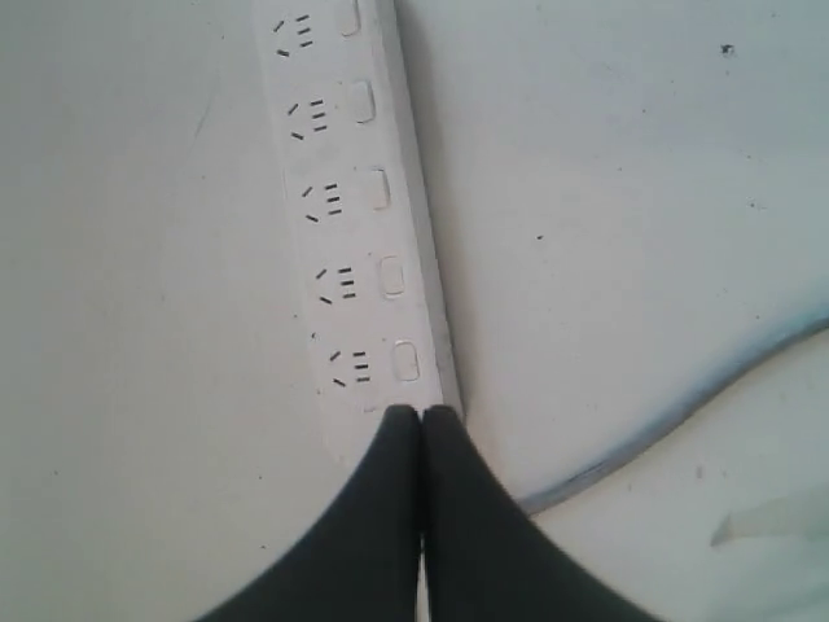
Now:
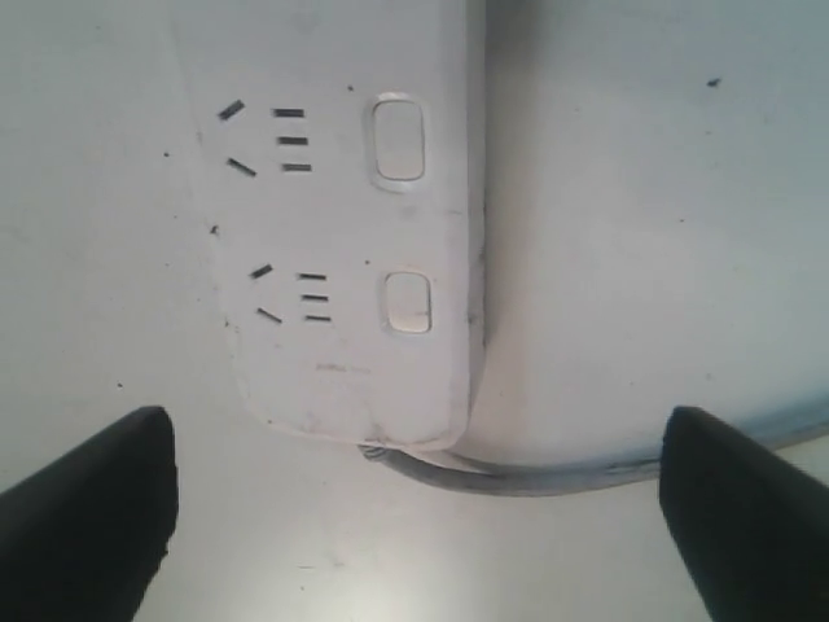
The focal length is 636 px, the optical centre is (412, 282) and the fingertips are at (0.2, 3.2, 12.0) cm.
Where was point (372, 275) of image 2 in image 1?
[388, 347]
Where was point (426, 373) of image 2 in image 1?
[420, 406]
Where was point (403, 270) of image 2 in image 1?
[402, 341]
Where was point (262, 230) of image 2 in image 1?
[335, 331]
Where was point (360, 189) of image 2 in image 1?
[377, 301]
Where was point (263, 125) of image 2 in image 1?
[334, 277]
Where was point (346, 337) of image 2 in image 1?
[378, 389]
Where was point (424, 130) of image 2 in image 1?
[402, 268]
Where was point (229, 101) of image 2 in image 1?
[320, 270]
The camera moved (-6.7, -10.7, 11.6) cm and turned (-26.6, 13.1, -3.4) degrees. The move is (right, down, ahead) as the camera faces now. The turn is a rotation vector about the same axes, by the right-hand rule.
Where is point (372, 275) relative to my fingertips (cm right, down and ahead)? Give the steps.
In image 1: (388, 347)
Lens distortion: small
With the camera's turn undone = (388, 347) rotated by (26.6, -13.1, 3.4) degrees = (234, 30)
Parallax in y = 30 - 275 = -245 px
Pixels from centre = 30 - 282 = -252 px
Depth = (focal length · move down - pixels from centre · move ahead) / parallax = (636 · (-10.7) - (-252) · 11.6) / (-245) = (-6805.2 - (-2923.2)) / (-245) = -3882 / (-245) = 15.8 cm
Right of the camera = (x - centre x) · depth / focal length = (372 - 412) · 15.8 / 636 = -1.0 cm
Down from the camera = (y - centre y) · depth / focal length = (275 - 282) · 15.8 / 636 = -0.2 cm
From the fingertips = (right, down, depth) - fingertips = (-1.0, -0.2, 15.8) - (0.2, 3.2, 12.0) = (-1.2, -3.4, 3.8) cm
Would closing now pinch that exact spot? no
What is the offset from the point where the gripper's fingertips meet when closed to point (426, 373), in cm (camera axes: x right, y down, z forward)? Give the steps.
In image 1: (420, 406)
Lens distortion: small
With the camera's turn undone = (420, 406) rotated by (26.6, -13.1, 3.4) degrees = (270, 99)
Parallax in y = 99 - 373 = -274 px
Pixels from centre = 99 - 282 = -183 px
Depth = (focal length · move down - pixels from centre · move ahead) / parallax = (636 · (-10.7) - (-183) · 11.6) / (-274) = (-6805.2 - (-2122.8)) / (-274) = -4682.4 / (-274) = 17.1 cm
Right of the camera = (x - centre x) · depth / focal length = (426 - 412) · 17.1 / 636 = 0.4 cm
Down from the camera = (y - centre y) · depth / focal length = (373 - 282) · 17.1 / 636 = 2.4 cm
From the fingertips = (right, down, depth) - fingertips = (0.4, 2.4, 17.1) - (0.2, 3.2, 12.0) = (0.2, -0.8, 5.1) cm
Would closing now pinch that exact spot? no
